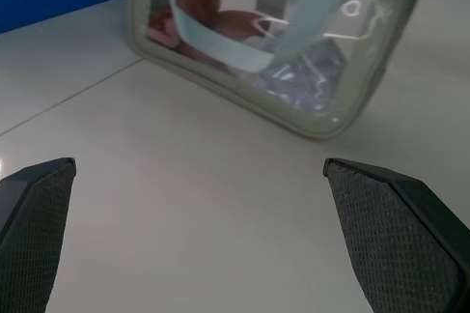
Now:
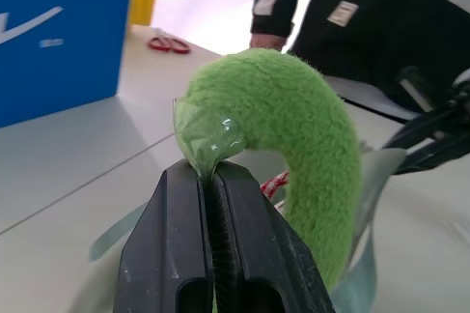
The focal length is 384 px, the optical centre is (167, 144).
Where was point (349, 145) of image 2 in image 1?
moved
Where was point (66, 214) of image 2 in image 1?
[121, 84]
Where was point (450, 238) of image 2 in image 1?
out of view
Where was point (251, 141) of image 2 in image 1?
moved
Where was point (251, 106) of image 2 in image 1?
moved
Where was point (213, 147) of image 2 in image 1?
moved
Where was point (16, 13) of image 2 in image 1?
out of view
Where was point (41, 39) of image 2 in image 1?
out of view
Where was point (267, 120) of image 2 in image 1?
moved
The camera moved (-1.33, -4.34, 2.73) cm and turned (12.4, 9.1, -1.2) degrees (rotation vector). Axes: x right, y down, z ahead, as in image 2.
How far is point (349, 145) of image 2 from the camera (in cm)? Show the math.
Match in image 1: it moved, so can't triangulate
Estimated depth ≈ 10.0 cm
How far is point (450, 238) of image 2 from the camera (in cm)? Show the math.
Match in image 1: out of view, so can't triangulate
Estimated depth ≈ 41.6 cm
